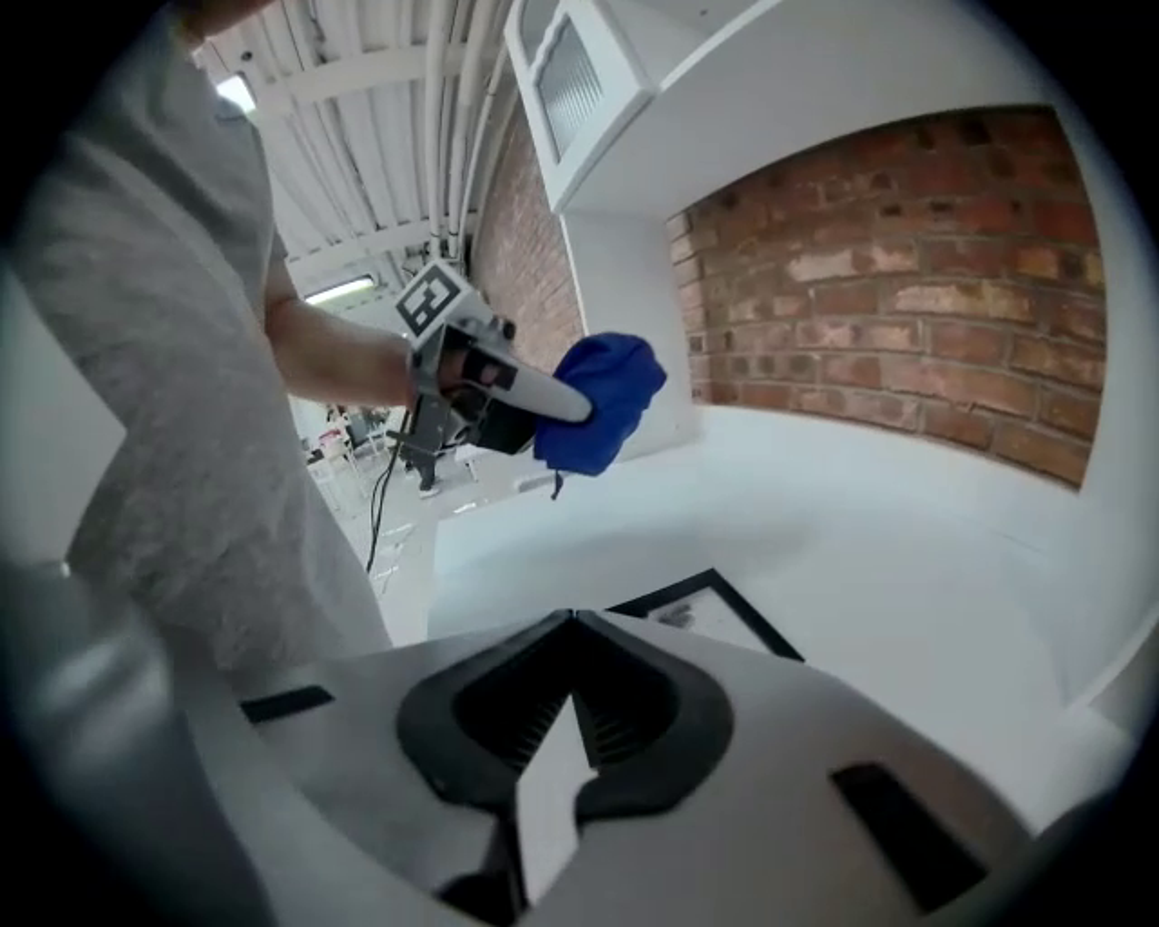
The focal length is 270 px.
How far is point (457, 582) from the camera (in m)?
0.302
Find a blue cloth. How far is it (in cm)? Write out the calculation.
Position in the image: (618, 372)
Edge pixels: (552, 468), (634, 337)
Apparent size = √((634 - 552)² + (468 - 337)²) = 155 px
Real size ≈ 11.9 cm
Depth = focal length × real size / apparent size = 270 × 11.9 / 155 = 20.7 cm
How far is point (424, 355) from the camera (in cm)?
18.1
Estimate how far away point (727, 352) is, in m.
0.542
